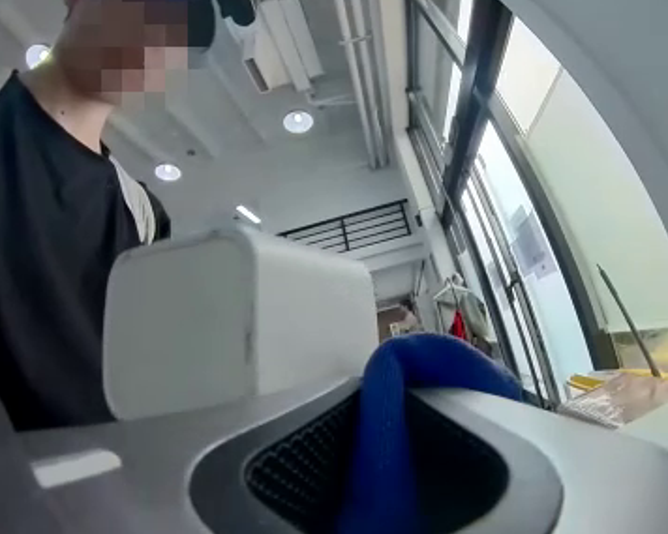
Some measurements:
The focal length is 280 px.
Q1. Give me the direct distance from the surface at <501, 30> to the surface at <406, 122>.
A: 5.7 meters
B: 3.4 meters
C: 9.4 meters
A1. B

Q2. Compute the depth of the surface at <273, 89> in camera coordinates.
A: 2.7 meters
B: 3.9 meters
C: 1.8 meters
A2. B

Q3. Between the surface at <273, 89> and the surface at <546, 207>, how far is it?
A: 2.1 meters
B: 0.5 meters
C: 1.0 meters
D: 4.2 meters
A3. D

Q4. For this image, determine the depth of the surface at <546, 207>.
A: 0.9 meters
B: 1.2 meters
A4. B

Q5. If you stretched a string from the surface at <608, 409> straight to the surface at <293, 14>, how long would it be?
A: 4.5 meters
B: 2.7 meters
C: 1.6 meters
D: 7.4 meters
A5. A

